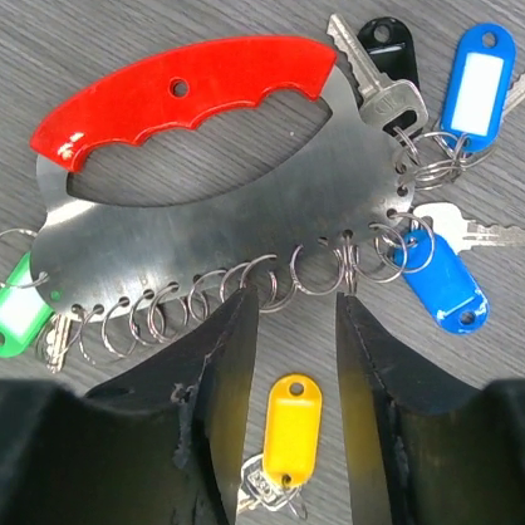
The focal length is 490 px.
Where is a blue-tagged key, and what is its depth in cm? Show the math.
Location: (486, 47)
Endpoints: (466, 135), (493, 24)
Apparent span = sqrt((493 - 466)^2 + (135 - 24)^2) = 114 px
True span: about 4.3 cm
Distance from the camera = focal length * true span / apparent span = 490 * 4.3 / 114 = 18.5 cm
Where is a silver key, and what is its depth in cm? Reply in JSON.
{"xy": [389, 97], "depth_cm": 18.6}
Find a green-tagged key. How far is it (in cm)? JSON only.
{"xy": [15, 317], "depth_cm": 19.0}
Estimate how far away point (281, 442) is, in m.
0.203
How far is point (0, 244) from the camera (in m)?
0.192
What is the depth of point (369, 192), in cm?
18.9
